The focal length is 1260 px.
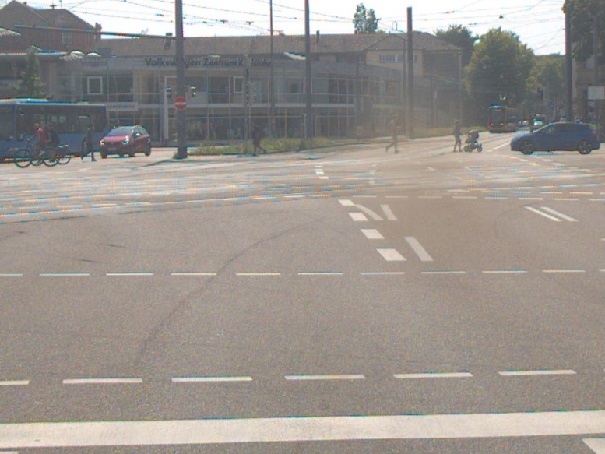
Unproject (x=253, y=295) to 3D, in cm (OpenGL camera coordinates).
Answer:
(-47, -61, -1198)

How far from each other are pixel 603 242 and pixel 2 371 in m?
11.3

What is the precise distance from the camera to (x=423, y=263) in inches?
592

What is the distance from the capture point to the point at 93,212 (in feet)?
74.3

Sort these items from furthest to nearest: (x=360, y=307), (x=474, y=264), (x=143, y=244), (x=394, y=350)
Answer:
(x=143, y=244) > (x=474, y=264) > (x=360, y=307) > (x=394, y=350)

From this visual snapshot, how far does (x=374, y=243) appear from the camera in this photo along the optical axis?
57.6 ft

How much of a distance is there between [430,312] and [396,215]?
36.9 ft

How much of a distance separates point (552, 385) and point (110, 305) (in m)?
4.62

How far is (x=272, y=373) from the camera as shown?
8120mm

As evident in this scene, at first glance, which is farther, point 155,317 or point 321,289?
point 321,289

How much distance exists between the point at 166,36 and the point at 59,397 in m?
51.5

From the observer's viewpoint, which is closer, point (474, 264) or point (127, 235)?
point (474, 264)

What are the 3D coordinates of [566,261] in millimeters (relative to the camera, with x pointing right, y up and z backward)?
(3170, -390, -15238)

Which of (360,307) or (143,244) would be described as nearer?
(360,307)

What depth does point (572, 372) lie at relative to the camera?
323 inches

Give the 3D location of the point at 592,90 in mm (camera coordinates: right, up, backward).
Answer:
(18010, 8069, -78054)

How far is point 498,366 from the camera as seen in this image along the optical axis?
8.40 meters

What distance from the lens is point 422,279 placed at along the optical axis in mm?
13500

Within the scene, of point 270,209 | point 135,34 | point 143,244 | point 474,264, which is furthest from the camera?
point 135,34

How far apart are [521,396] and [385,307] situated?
3.65 metres

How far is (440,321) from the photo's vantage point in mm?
10283

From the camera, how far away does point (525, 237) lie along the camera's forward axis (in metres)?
18.4

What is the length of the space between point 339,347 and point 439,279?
4.19 metres
